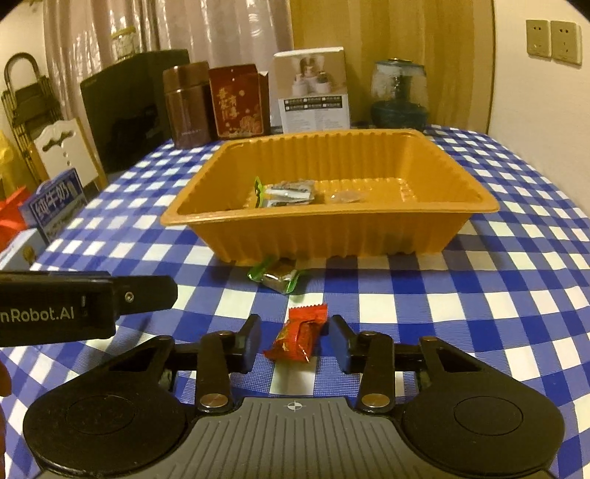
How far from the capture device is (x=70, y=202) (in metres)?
0.671

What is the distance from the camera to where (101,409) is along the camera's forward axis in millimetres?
45

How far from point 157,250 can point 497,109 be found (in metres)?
0.788

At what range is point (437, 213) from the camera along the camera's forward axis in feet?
0.620

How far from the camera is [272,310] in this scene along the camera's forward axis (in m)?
0.206

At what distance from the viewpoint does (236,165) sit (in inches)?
14.01

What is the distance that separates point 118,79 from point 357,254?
884mm

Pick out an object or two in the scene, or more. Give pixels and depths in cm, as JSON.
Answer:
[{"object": "red snack packet", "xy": [299, 334], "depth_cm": 16.3}]

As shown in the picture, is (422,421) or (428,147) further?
(428,147)

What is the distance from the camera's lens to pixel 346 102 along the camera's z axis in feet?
1.491

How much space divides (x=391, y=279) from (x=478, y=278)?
84mm

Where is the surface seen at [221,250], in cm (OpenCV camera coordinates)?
(-6.4, -0.3, 23.7)

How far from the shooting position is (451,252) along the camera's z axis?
0.769ft

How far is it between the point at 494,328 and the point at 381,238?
0.392 ft

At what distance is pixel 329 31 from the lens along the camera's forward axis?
46.4cm

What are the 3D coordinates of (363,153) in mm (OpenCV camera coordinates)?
(92, -134, 344)

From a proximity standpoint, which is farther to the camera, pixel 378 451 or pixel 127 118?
pixel 127 118

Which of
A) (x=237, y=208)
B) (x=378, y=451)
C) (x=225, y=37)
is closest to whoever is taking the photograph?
(x=378, y=451)
